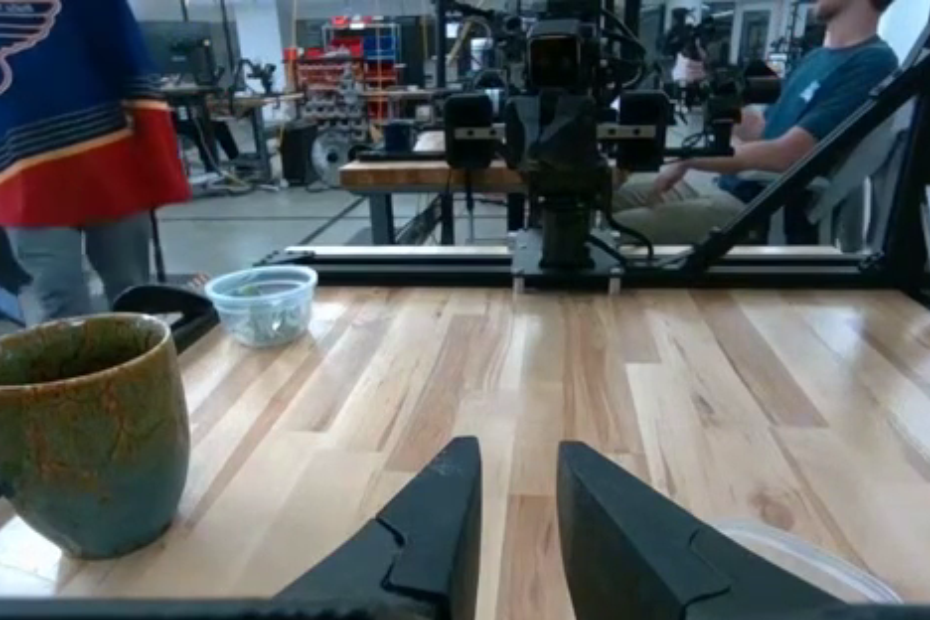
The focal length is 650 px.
**Question:** What is the Euclidean distance from the gripper fingertips to the green-brown mug, in millimeters?
**Answer:** 268 millimeters

